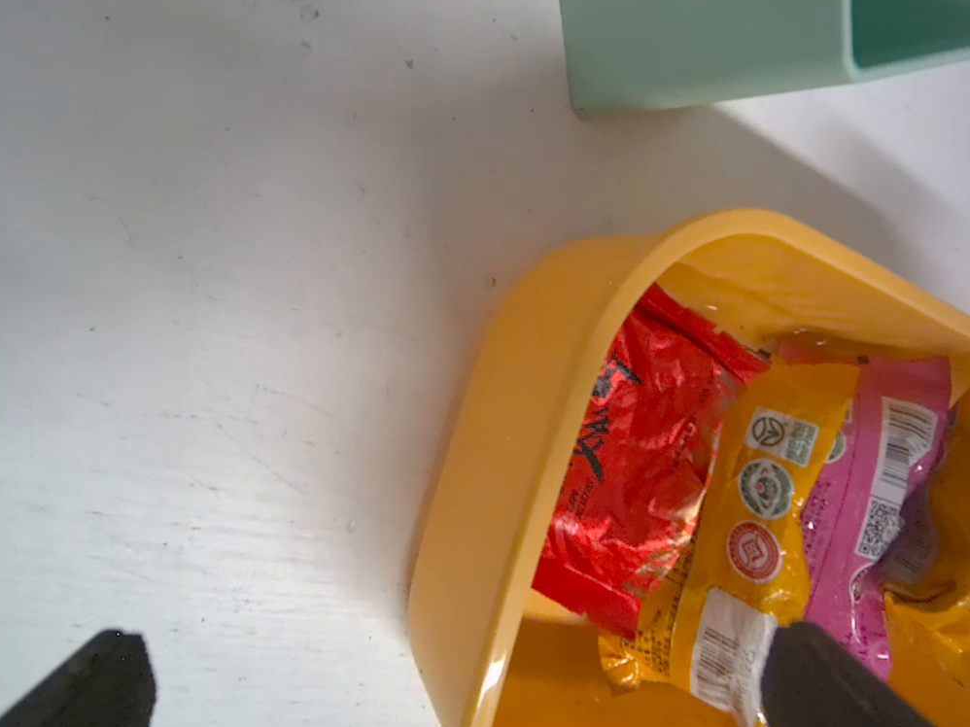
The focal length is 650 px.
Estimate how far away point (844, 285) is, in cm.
17.3
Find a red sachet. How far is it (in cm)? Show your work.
Position in the image: (677, 369)
Edge pixels: (575, 611), (705, 319)
Span in pixels = sqrt((705 - 575)**2 + (611 - 319)**2) = 320 px
True span ~ 8.5 cm
Distance from the camera = focal length * true span / span in pixels = 650 * 8.5 / 320 = 17.3 cm
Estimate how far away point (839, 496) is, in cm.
20.3
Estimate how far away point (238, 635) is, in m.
0.17
